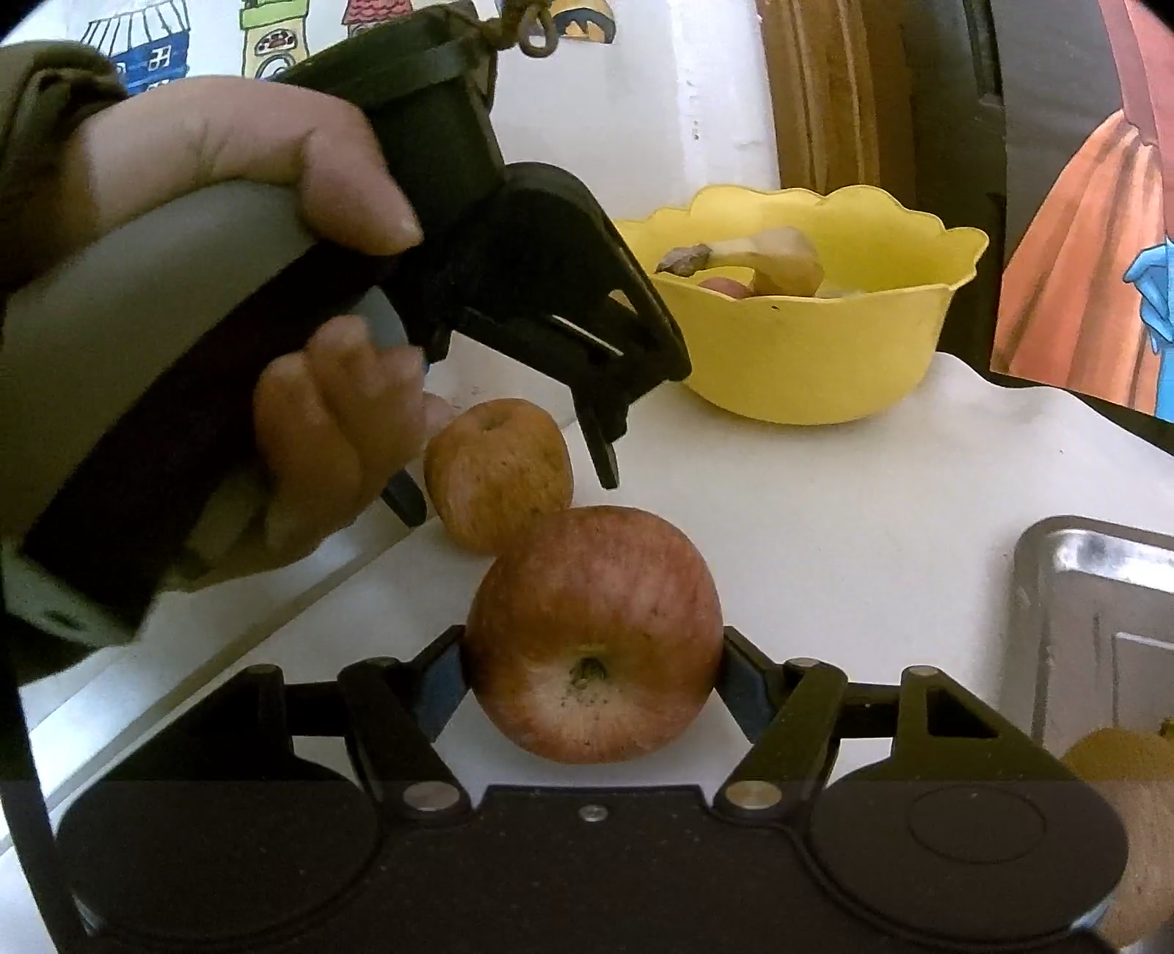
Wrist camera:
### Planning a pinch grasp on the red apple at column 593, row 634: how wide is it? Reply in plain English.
58 mm

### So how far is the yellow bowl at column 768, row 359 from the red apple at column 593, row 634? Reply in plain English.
180 mm

